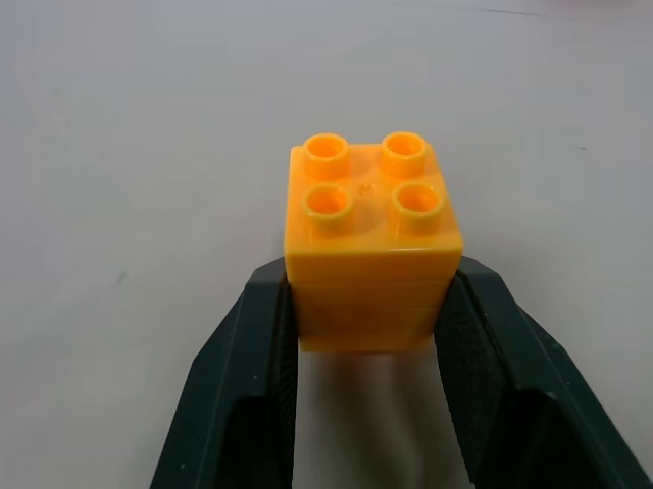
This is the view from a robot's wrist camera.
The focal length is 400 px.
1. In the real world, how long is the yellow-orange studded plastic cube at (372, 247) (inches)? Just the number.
1.9
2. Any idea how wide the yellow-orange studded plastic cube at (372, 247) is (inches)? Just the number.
1.2
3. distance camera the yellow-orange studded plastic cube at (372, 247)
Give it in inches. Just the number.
2.8
